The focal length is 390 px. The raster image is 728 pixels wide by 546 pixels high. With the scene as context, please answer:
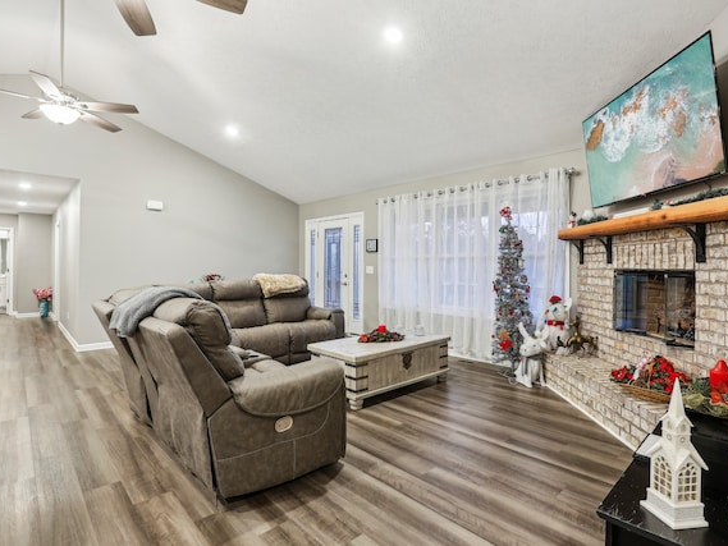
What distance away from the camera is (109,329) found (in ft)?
8.54

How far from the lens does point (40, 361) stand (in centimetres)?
475

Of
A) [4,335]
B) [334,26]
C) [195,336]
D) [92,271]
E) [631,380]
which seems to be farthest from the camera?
[4,335]

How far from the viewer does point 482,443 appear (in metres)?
2.47

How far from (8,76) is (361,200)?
185 inches

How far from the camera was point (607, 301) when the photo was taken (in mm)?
3308

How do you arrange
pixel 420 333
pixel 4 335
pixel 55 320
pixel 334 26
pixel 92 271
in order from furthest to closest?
pixel 55 320, pixel 4 335, pixel 92 271, pixel 420 333, pixel 334 26

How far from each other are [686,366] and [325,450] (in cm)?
239

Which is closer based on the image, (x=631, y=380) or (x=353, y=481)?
(x=353, y=481)

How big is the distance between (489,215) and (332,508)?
3595mm

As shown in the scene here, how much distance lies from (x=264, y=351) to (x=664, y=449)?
11.5 ft

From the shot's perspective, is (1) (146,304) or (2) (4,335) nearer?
(1) (146,304)

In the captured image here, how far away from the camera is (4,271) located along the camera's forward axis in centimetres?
943

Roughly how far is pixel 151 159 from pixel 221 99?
6.36ft

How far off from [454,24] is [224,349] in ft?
9.11

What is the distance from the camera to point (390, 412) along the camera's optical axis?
3.03 m

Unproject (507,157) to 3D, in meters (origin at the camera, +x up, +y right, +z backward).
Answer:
(1.30, 1.62, -4.36)

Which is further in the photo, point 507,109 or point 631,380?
point 507,109

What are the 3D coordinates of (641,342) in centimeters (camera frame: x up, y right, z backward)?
(-52, 211, -289)

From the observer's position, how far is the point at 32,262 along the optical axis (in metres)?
9.07

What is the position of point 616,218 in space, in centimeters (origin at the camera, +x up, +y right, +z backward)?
(42, 193, -292)

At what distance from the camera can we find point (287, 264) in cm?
748

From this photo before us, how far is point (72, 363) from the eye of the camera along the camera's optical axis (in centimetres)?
463
